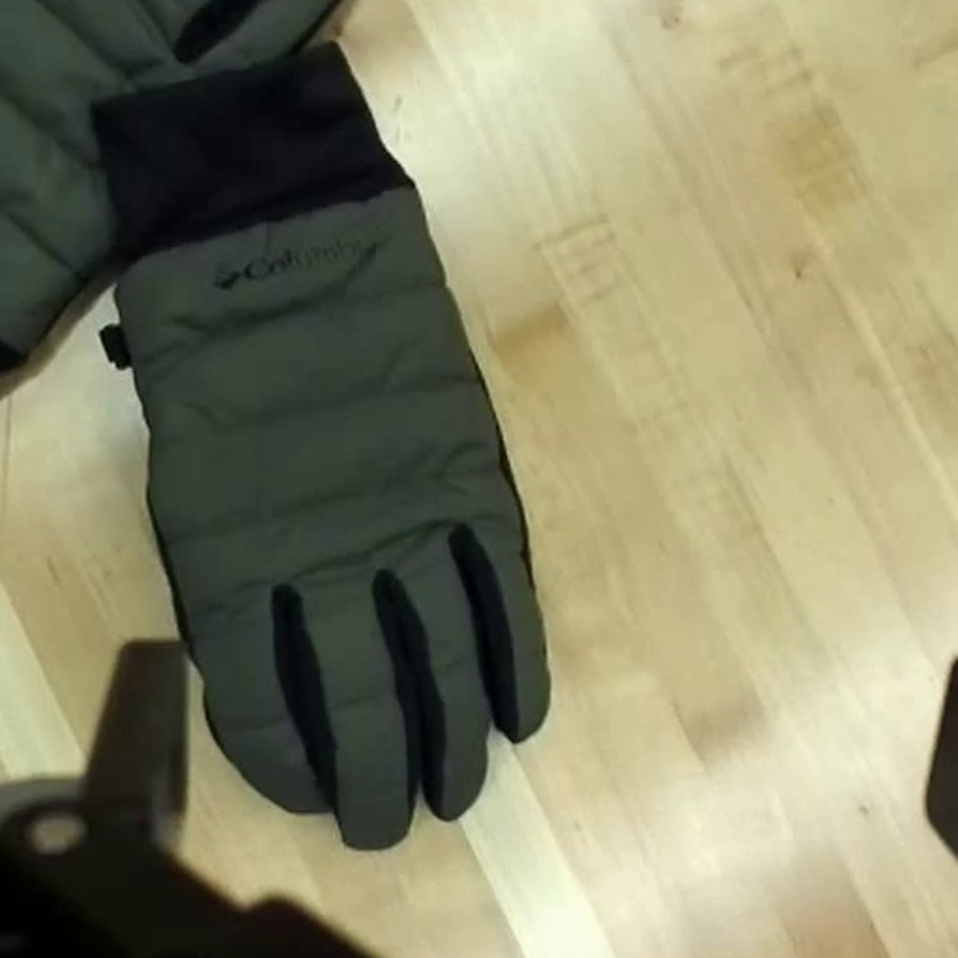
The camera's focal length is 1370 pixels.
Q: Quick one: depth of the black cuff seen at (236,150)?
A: 0.433 m
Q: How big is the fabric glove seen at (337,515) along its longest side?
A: 0.238 m
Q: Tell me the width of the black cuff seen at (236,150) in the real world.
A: 0.047 m
